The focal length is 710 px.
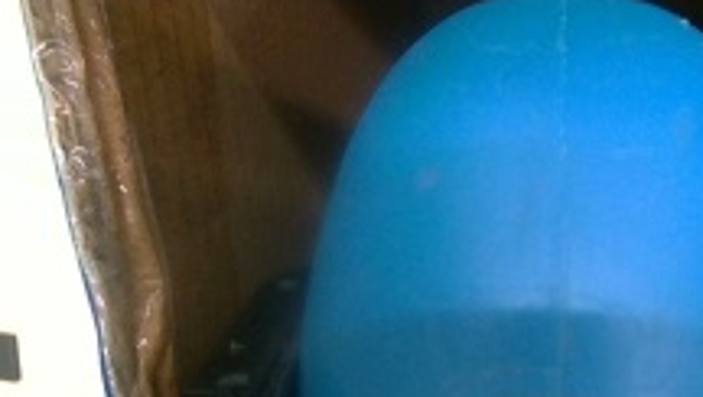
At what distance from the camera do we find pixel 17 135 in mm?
297

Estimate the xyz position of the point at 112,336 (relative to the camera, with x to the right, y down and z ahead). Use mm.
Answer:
(-24, 15, 76)

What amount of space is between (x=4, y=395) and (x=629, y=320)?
328 millimetres

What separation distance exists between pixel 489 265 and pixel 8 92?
271mm

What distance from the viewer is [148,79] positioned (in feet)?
0.31

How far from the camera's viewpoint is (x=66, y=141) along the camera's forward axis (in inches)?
3.43

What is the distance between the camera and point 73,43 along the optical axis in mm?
85

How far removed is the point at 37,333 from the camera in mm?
317

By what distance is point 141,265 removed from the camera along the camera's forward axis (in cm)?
9.2

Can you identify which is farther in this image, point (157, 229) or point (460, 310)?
point (157, 229)

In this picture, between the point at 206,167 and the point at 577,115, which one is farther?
the point at 206,167

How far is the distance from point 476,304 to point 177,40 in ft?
0.19

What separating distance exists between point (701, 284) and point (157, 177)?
67 mm

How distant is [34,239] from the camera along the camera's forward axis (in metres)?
0.31

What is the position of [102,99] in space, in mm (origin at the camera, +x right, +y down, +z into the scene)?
(-28, -11, 87)

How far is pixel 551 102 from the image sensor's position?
7.2 centimetres

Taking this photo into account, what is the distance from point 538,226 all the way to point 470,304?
0.033 feet

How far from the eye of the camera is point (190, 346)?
8.2 centimetres

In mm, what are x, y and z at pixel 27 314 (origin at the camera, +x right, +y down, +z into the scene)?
(-135, 50, 316)
